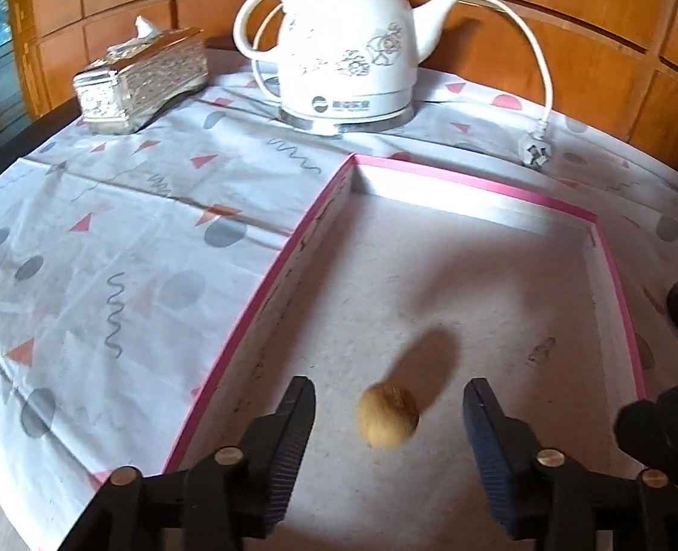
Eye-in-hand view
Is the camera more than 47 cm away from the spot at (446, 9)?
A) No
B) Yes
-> A
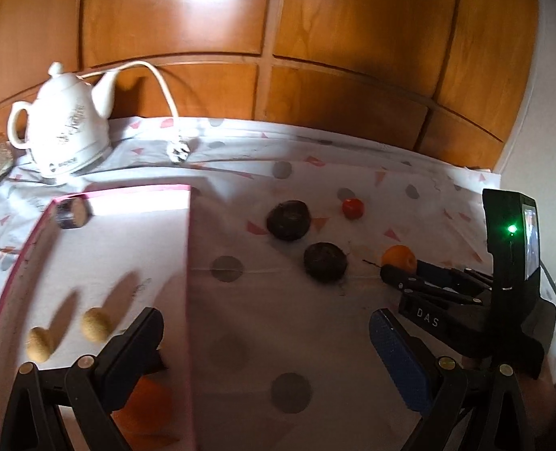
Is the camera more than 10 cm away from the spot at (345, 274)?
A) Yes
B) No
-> A
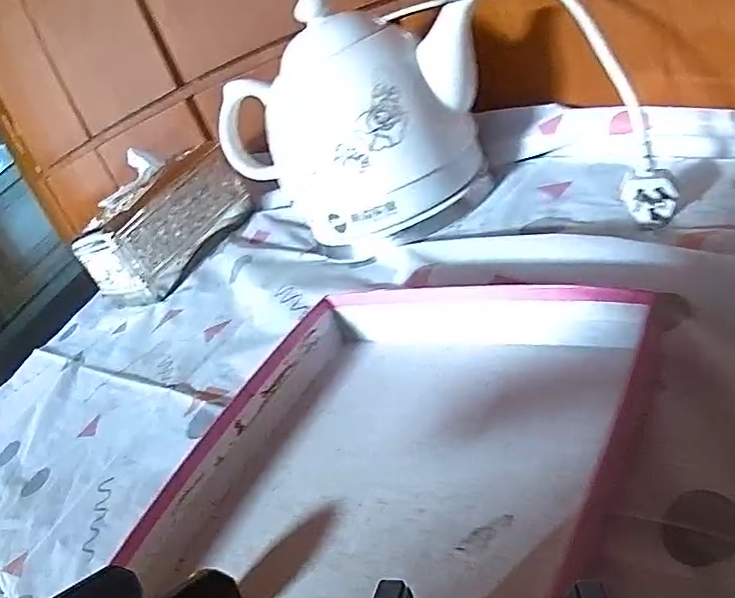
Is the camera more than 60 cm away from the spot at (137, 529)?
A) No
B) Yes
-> A
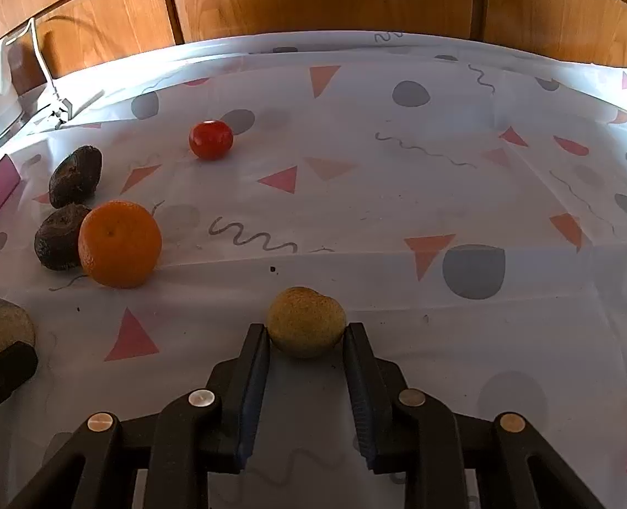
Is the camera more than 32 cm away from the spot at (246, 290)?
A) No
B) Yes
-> A
